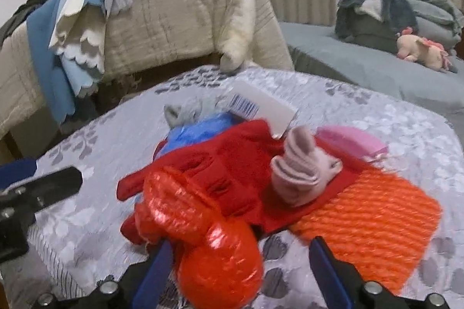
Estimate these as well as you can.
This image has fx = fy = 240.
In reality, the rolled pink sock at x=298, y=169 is 0.041 meters wide.
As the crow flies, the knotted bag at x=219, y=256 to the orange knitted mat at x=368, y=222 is 0.103 meters.
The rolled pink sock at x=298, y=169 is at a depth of 0.143 meters.
